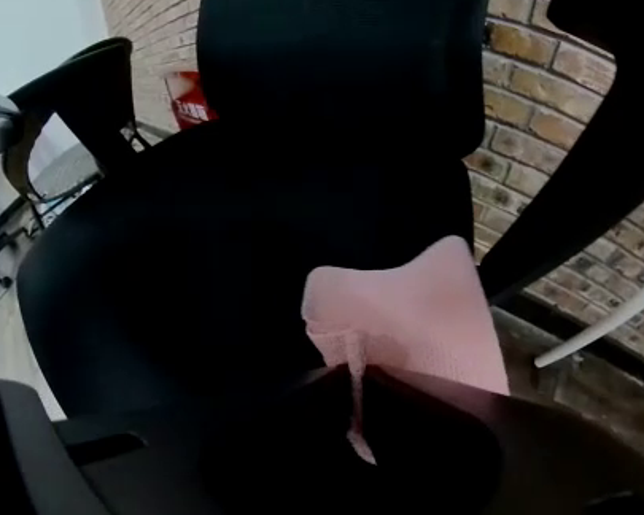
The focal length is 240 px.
1. please estimate depth for point (536, 123)
A rough figure will do.
Point (536, 123) sits about 28 centimeters away.
2. please estimate depth for point (182, 54)
A rough figure will do.
Point (182, 54) sits about 77 centimeters away.
3. please estimate depth for point (352, 21)
A rough figure will do.
Point (352, 21) sits about 22 centimeters away.
